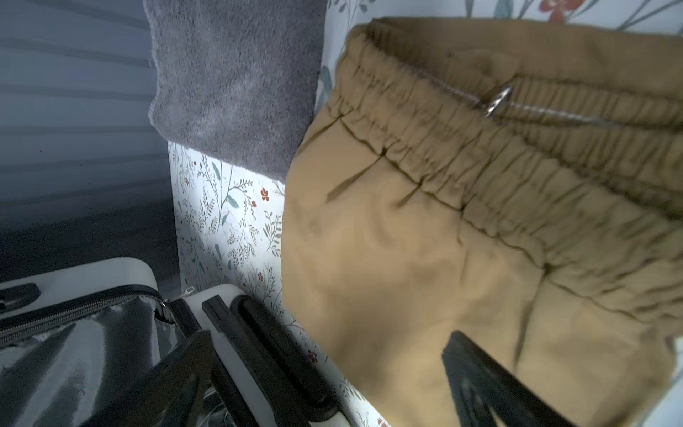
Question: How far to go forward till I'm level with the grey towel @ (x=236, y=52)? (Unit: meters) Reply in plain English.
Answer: Only counting the approach direction, the grey towel @ (x=236, y=52) is forward of the fingertip plane by 0.201 meters.

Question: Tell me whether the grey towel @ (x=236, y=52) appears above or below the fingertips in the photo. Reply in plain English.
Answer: In the photo, the grey towel @ (x=236, y=52) is above the fingertips.

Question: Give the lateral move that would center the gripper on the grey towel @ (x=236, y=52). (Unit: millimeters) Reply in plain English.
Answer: Measured sideways from the fingers, the position of the grey towel @ (x=236, y=52) is 84 millimeters left.

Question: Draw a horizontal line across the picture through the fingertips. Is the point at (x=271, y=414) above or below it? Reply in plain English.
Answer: The point at (x=271, y=414) appears below the fingertips in the picture.

